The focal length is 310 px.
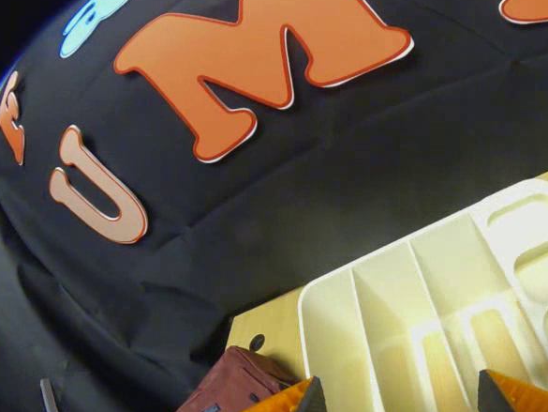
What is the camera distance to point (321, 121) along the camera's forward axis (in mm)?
415

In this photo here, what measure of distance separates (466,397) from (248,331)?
1.914 feet

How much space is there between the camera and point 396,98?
37.2 cm

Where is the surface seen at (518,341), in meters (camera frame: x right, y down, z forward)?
(0.295, 0.189, 0.250)

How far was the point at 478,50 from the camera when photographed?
0.967 feet

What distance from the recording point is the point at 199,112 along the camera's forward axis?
42.9 cm

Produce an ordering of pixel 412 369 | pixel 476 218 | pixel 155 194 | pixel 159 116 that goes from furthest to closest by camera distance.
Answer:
1. pixel 155 194
2. pixel 159 116
3. pixel 412 369
4. pixel 476 218

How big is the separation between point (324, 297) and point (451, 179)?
0.31m

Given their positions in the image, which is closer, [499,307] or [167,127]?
[499,307]

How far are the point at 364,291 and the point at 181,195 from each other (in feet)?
1.21

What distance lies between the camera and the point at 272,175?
1.604ft

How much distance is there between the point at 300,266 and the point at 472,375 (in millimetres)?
437

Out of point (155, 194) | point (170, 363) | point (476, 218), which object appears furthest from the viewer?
point (170, 363)

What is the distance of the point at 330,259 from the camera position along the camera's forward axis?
0.62m

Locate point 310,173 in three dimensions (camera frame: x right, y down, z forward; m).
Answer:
(0.055, -0.058, 0.477)

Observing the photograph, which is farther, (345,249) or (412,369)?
(345,249)

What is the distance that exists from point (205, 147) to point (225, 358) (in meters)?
0.42

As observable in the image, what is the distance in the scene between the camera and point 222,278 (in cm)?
69.6

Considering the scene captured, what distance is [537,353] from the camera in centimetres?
21.6

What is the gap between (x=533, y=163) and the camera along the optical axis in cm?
39.6

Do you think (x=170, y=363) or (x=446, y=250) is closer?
(x=446, y=250)

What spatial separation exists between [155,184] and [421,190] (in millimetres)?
473

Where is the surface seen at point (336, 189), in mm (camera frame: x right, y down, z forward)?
(102, -32, 494)
